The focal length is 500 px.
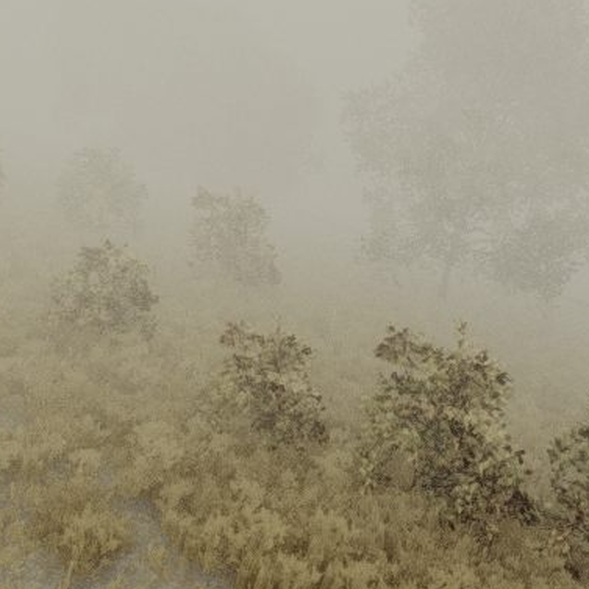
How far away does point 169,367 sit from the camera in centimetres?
1130

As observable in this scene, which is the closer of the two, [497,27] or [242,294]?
[242,294]

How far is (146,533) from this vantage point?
6.71m

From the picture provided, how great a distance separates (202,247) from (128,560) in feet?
41.4

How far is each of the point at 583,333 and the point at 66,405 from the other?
25.4m

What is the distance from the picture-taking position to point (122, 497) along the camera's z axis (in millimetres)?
7195

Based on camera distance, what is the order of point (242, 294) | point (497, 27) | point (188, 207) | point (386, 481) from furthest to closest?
point (188, 207) → point (497, 27) → point (242, 294) → point (386, 481)

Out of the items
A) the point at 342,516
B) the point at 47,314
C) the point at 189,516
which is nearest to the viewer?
the point at 189,516

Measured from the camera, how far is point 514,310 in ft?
90.5

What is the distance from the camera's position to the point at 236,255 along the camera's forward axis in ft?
59.3

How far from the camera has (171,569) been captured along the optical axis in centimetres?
627

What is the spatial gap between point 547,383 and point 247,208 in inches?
479

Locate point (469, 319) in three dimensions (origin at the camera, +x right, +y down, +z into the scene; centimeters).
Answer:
(791, 105, 2188)

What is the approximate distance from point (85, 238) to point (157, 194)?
57.2ft

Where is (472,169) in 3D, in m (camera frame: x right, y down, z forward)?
(8.44, -5.95, 22.21)

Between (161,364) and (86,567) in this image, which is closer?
(86,567)

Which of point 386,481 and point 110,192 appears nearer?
point 386,481

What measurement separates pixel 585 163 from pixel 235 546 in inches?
911

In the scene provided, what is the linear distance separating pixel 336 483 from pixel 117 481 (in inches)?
117
